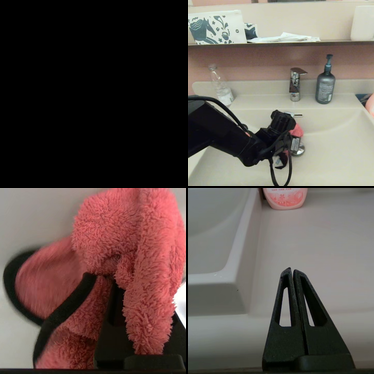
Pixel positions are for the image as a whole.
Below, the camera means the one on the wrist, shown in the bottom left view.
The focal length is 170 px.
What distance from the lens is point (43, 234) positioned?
0.491ft

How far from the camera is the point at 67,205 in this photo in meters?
0.145

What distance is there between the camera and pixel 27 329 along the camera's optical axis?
0.532 feet

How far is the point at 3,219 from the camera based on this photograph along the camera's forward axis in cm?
14.3

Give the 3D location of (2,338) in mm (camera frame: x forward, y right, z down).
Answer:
(166, -81, 53)

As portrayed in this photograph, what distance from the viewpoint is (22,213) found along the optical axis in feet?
0.467

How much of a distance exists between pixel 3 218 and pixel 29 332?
0.099 meters

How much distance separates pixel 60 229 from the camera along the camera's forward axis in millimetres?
149

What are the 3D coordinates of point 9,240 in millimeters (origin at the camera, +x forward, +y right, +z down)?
(150, -67, -33)

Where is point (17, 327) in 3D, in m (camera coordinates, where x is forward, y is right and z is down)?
(0.164, -0.068, 0.043)

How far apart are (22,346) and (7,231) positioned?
0.333 feet

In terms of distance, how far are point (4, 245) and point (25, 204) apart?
38mm

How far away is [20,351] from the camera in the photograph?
16.4cm

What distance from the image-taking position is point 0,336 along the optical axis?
0.546 feet

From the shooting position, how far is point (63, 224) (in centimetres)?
14.8
